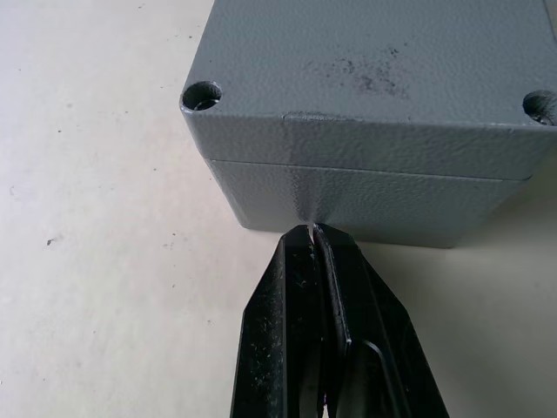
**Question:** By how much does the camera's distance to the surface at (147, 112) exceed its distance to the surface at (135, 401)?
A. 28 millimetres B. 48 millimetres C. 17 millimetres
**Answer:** B

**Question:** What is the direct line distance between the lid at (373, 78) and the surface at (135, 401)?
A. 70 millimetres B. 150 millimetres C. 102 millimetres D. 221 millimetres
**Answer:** C

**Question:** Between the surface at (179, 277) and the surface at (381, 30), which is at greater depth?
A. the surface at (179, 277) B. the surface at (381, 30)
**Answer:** A

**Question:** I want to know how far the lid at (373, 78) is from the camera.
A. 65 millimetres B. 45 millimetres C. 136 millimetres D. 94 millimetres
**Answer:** A

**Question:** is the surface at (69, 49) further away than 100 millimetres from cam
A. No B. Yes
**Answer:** B

